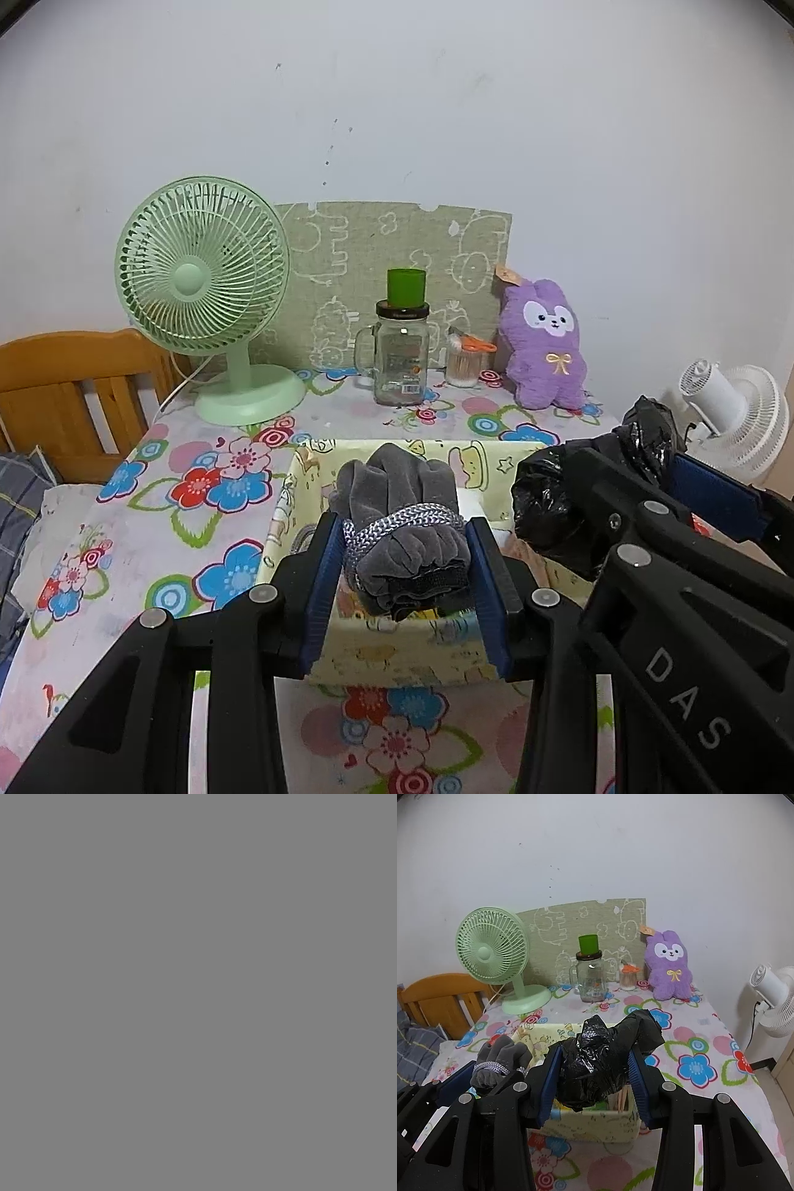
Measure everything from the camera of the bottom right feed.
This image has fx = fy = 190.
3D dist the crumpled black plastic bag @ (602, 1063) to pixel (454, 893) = 82.4 cm
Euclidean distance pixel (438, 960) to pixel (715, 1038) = 107.5 cm
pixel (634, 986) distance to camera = 58.8 cm
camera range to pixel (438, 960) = 64.4 cm
